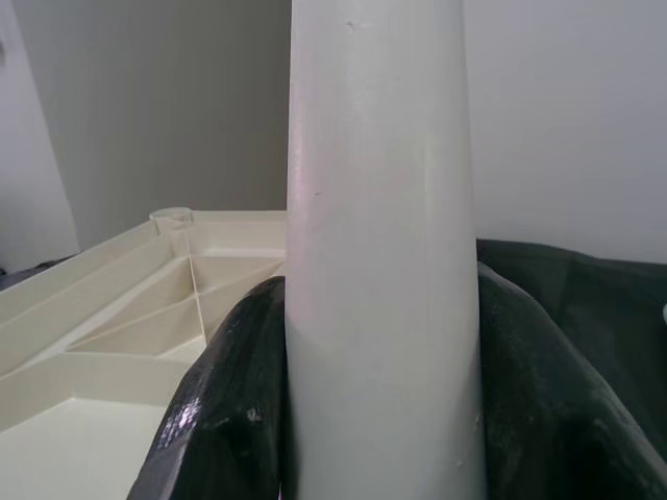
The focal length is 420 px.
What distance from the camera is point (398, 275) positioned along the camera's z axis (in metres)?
0.07

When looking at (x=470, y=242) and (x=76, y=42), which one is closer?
(x=470, y=242)

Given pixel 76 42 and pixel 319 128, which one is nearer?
pixel 319 128

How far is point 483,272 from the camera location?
77mm

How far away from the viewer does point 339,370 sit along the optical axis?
0.07 meters

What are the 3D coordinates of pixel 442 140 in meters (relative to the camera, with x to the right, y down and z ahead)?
(0.018, -0.017, 0.071)

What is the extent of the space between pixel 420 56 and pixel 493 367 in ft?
0.17

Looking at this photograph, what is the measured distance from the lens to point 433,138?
0.07 metres

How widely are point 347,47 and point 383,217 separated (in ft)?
0.10

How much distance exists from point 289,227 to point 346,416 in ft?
0.11

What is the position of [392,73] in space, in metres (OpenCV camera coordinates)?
(0.010, -0.028, 0.070)

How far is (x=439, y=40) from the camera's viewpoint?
73 mm

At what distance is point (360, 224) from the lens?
6.7 cm

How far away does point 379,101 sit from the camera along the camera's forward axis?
0.07 metres

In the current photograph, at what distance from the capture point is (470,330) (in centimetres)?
6.9

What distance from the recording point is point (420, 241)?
0.07 metres

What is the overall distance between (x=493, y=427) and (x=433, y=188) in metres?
0.04

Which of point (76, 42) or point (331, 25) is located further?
point (76, 42)

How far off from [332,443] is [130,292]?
0.32 metres

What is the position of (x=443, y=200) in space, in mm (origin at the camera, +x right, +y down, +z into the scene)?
(18, -7, 70)

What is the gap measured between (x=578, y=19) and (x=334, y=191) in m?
0.42
